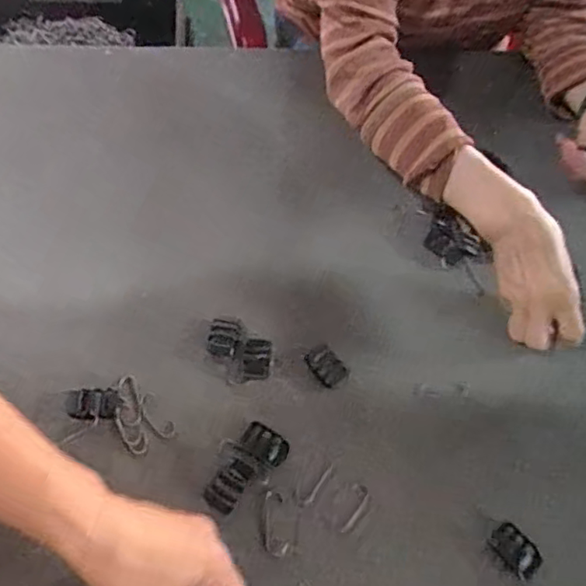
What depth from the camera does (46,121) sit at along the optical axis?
2.288ft

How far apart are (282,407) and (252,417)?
0.03 m

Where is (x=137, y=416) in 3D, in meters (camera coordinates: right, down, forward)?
(-0.124, 0.099, 0.469)

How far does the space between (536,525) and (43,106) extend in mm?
683

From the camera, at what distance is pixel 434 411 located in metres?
0.49

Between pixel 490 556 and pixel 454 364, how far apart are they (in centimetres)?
15.7

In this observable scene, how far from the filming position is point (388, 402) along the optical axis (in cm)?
49.6

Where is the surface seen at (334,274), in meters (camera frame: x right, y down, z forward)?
(0.040, -0.017, 0.561)

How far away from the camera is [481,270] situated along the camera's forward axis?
571 millimetres

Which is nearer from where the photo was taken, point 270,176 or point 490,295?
point 490,295

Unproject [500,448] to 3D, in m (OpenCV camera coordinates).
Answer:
(0.169, 0.126, 0.478)

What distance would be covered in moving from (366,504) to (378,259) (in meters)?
0.23

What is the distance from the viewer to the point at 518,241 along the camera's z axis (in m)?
0.51

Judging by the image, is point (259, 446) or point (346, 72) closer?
point (259, 446)

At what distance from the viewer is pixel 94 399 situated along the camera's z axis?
18.47 inches

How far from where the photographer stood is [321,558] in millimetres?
427

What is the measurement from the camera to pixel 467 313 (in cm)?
54.6

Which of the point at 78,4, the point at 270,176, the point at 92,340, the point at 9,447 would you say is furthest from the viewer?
the point at 78,4

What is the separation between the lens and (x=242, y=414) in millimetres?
473

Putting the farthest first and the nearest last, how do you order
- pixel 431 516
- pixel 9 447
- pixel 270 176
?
pixel 270 176 > pixel 431 516 > pixel 9 447

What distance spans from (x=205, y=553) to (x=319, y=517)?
0.13 metres

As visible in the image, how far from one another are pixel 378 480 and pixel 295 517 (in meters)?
0.07

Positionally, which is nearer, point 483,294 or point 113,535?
point 113,535
